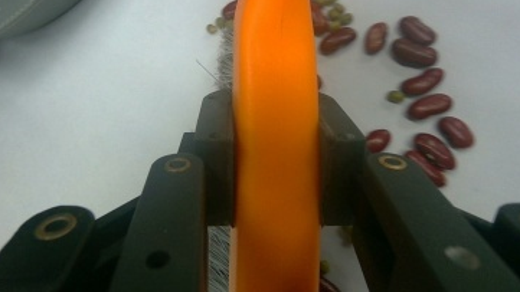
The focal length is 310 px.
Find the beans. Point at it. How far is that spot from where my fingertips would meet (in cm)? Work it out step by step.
Where the fingertips would meet: pixel (267, 143), depth ≈ 11.2 cm
Beans: pixel (421, 82), depth ≈ 12.1 cm
Forward = object depth − fingertip depth = 12.1 − 11.2 = 0.9 cm
Right of the fingertips ≈ 6.1 cm
Down from the fingertips ≈ -2.3 cm
Total distance = √(forward² + right² + down²) = √(0.9² + 6.1² + (-2.3)²) = 6.6 cm
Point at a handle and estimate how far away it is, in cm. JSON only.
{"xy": [274, 55], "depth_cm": 8.4}
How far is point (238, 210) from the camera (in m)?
0.082
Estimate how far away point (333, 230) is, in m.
0.124
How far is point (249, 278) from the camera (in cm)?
8.1
